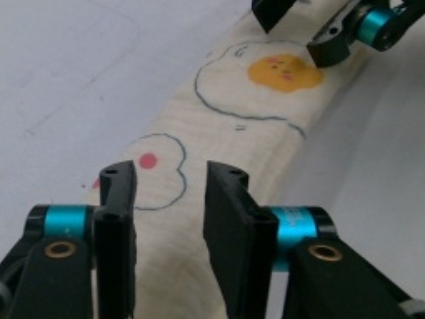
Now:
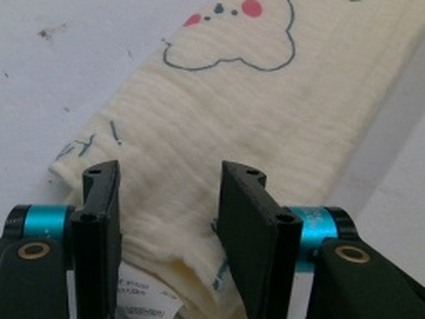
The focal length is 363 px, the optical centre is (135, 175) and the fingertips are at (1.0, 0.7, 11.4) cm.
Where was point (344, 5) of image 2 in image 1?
[230, 135]
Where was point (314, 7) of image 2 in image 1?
[203, 143]
